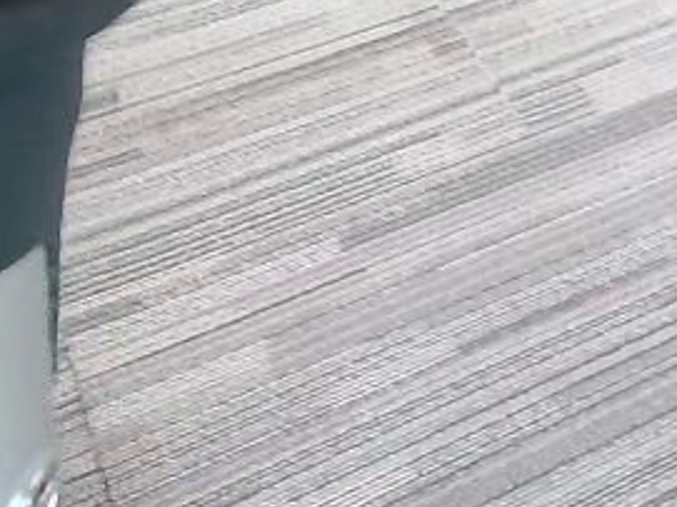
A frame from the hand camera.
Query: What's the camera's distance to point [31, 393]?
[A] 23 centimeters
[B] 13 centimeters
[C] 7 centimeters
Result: C
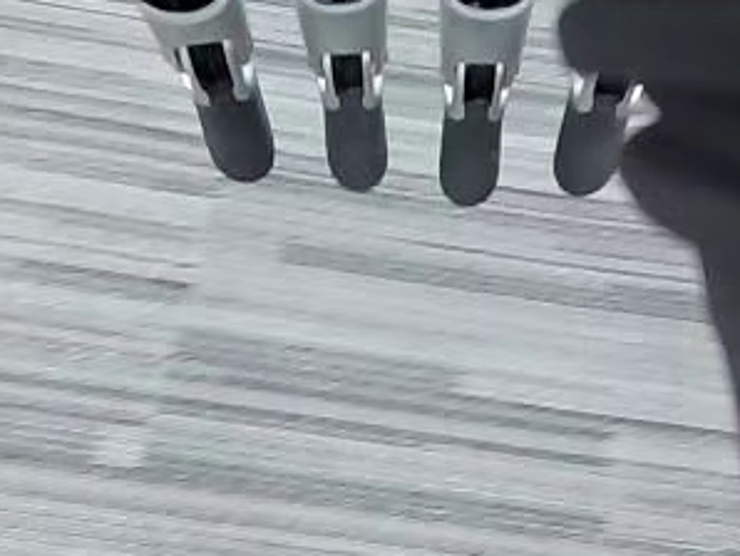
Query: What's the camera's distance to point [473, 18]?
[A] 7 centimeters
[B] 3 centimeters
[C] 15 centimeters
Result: C
